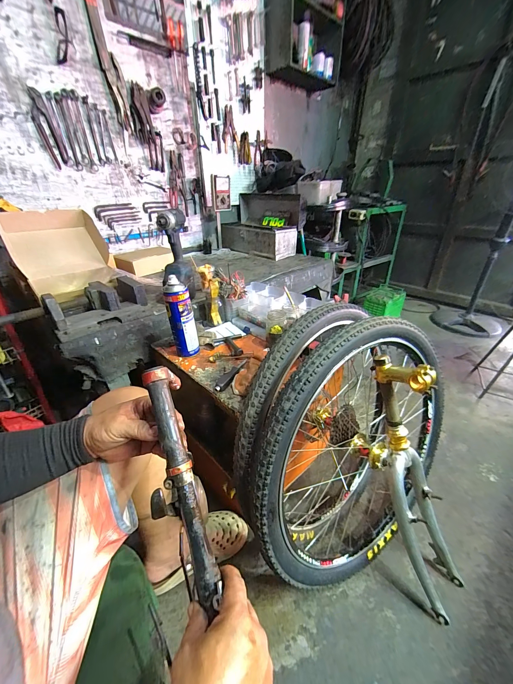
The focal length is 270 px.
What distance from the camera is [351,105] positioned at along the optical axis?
2.04 m

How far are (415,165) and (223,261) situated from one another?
1.70 meters

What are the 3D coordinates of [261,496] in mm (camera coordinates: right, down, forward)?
(9, 273, 471)

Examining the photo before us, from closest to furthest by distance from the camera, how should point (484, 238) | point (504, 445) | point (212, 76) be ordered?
point (504, 445)
point (212, 76)
point (484, 238)

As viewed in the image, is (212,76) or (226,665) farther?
(212,76)

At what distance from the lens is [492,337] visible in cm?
172.9

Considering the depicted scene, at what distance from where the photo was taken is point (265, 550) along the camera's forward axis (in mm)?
496

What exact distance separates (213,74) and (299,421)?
1.71 meters

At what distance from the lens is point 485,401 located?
1260 millimetres

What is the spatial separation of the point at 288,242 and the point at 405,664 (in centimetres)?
156.2

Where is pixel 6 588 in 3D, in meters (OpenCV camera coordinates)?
(-0.290, 0.285, 0.308)

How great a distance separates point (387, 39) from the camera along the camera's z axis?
1.74 meters

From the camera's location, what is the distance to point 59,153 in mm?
1039

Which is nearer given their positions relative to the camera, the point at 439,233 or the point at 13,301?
the point at 13,301

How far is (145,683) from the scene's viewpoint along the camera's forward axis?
14.27 inches

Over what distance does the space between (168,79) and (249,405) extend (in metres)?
1.49

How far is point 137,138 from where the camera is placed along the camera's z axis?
120.7 cm

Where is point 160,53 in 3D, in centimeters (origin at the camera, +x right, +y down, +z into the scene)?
(-39.8, -119.0, 109.7)

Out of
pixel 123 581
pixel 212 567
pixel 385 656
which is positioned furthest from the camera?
pixel 385 656

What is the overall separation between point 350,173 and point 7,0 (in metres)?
2.21

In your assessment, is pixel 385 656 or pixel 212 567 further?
pixel 385 656

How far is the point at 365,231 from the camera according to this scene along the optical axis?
74.69 inches

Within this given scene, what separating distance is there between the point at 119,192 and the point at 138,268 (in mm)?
369
